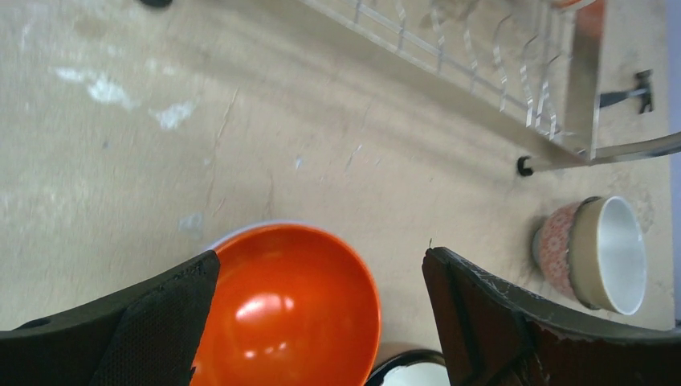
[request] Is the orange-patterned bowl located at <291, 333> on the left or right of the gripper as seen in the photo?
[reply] left
